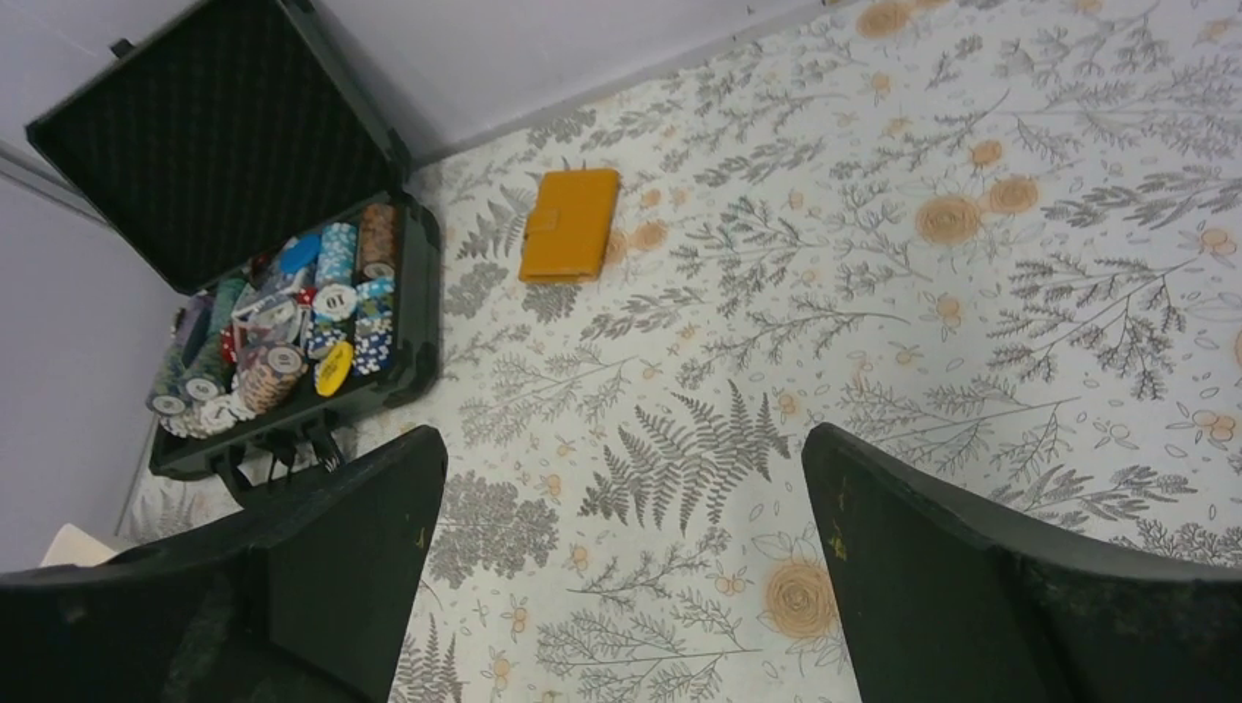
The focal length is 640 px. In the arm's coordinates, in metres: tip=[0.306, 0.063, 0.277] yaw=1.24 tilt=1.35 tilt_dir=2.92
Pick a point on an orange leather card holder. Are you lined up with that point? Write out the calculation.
Orange leather card holder: pixel (576, 204)
Spot straight below the gripper: (832, 570)
Offset right in the image ≈ -0.172 m
Offset up in the image ≈ 0.312 m
Image right, in the arm's axes = (cos(yaw), sin(yaw)) = (cos(1.24), sin(1.24)) = (0.325, 0.946)
Image up, in the arm's axes = (-sin(yaw), cos(yaw)) = (-0.946, 0.325)
Move = offset right × image right + offset up × image up = -0.172 × (0.325, 0.946) + 0.312 × (-0.946, 0.325) = (-0.351, -0.061) m
Target = tip + move = (0.306, 0.063) + (-0.351, -0.061) = (-0.045, 0.002) m
Length of the move = √((-0.351)² + (-0.061)²) = 0.356 m
Lined up (within 0.02 m)? 0.356 ≥ 0.02, so no
